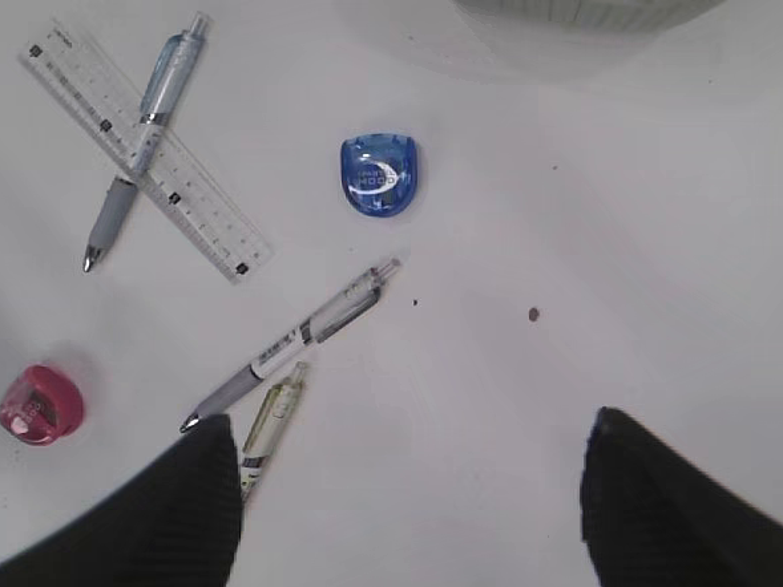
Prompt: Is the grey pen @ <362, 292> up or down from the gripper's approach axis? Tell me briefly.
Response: Move the gripper down.

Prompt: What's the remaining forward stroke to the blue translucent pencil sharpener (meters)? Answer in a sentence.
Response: Looking down the gripper's axis, the fingertips are behind the blue translucent pencil sharpener by 0.213 m.

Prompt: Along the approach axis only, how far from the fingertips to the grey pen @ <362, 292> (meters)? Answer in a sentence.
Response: Depth-wise, along the approach, the grey pen @ <362, 292> lies in front of the fingers by 0.203 m.

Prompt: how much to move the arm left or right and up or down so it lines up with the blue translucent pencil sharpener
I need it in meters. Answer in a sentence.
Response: Relative to where the gripper currently aims, the blue translucent pencil sharpener lies 0.011 m to the left and 0.001 m up.

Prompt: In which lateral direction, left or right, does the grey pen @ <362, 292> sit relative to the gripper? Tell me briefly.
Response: The grey pen @ <362, 292> is positioned to the gripper's left.

